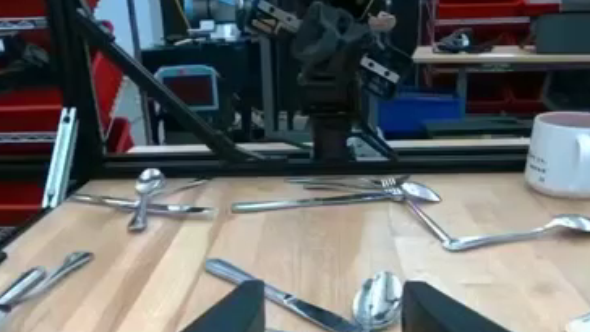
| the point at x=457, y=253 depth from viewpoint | 51 cm |
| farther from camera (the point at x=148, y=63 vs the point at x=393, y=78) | The point at x=148, y=63 |
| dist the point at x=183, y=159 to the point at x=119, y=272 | 33 cm |
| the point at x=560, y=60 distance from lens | 288 cm |
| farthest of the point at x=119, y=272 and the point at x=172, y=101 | The point at x=172, y=101 |
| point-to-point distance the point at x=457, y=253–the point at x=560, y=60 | 275 cm |
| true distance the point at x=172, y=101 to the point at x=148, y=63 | 226 cm |
